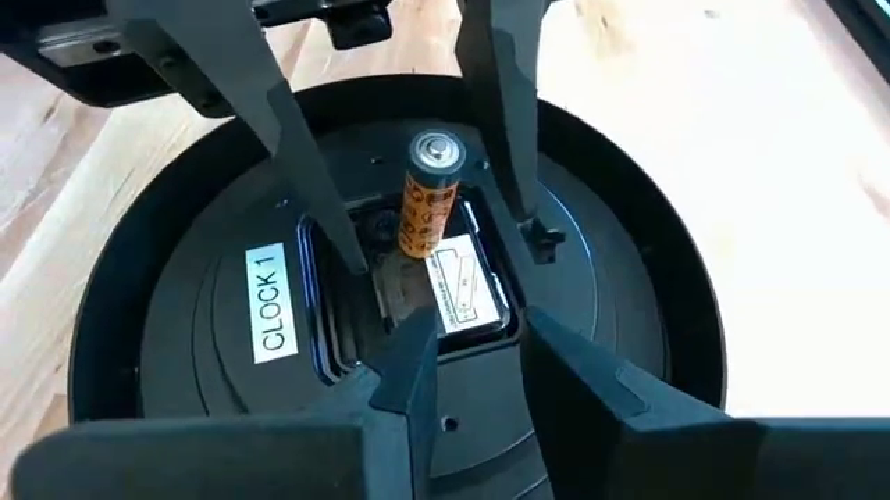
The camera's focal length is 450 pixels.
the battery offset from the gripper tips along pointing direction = 2.4 cm
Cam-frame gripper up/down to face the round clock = Down
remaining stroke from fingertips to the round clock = 2.4 cm
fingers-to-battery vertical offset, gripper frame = Up 2.5 cm
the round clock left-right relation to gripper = Left
